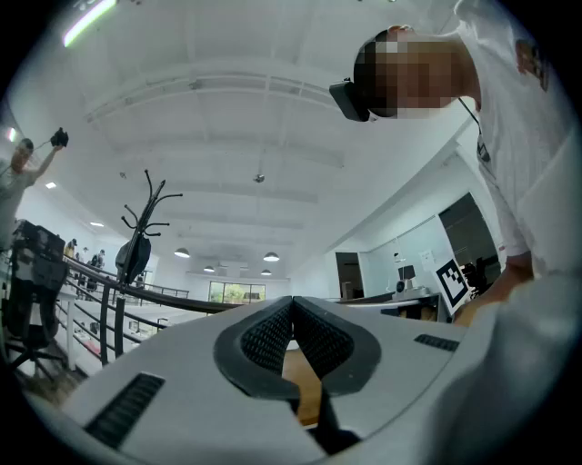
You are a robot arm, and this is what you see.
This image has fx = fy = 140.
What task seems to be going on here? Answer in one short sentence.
Someone seems to be using a gripper at a white surface, but the exact task isn't clear.

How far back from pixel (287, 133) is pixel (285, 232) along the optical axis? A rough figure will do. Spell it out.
Three hundred thirty-eight centimetres

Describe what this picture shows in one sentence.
A wide-angle view past dark gripper fingers shows a large white room with a person in a white top leaning in on the right, a black coat stand and railing on the left, and another person standing at the far left.

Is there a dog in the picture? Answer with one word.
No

